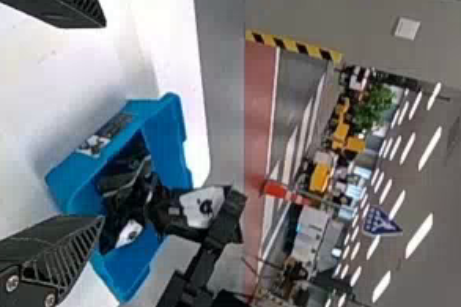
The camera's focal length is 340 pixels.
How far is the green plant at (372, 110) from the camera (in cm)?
1073.0
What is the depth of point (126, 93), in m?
0.532
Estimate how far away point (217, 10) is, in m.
2.296
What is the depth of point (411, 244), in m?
5.633
